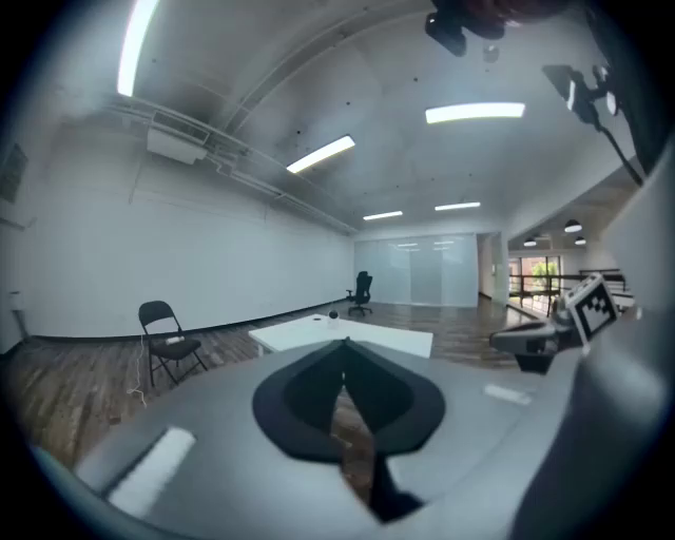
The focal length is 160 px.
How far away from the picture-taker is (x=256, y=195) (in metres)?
2.834

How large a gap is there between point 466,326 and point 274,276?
12.908 feet

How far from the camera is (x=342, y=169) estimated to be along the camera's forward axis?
330.6 cm

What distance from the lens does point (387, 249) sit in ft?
16.295

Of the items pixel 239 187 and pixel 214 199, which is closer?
pixel 214 199

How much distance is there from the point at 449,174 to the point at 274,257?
4518mm

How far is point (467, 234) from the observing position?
372.1 centimetres

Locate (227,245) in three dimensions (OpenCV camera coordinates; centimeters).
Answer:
(-190.9, -34.2, 243.1)

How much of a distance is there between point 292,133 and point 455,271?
499.5 centimetres

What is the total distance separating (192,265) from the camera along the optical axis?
1955mm

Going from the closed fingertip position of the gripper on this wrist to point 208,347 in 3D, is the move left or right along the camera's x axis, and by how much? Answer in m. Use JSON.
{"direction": "left", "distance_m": 1.734}

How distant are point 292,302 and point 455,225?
488.3cm

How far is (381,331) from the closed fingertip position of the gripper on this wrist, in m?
0.861

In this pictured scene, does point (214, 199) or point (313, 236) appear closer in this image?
point (214, 199)

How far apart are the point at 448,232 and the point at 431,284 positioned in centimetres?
157.5

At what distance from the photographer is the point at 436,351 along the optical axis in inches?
67.71

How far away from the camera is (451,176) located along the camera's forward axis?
3131 millimetres

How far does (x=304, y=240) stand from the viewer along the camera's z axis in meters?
3.945

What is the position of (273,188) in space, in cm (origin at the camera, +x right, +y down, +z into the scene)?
(-114.9, -137.9, 259.3)

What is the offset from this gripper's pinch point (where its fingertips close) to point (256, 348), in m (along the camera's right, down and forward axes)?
(-1.098, 1.075, 1.763)

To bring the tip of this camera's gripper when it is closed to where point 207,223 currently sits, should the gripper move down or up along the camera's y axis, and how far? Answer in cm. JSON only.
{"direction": "up", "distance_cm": 73.1}

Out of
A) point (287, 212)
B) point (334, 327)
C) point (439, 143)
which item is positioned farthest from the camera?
point (287, 212)

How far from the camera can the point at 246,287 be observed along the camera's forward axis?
8.994 ft

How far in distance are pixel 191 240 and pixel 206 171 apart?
1.191 m

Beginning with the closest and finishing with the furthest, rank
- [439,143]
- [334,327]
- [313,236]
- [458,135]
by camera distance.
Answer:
[334,327], [458,135], [439,143], [313,236]

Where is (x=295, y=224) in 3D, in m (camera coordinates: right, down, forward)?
(-1.011, -0.988, 3.717)

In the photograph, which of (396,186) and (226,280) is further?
(396,186)
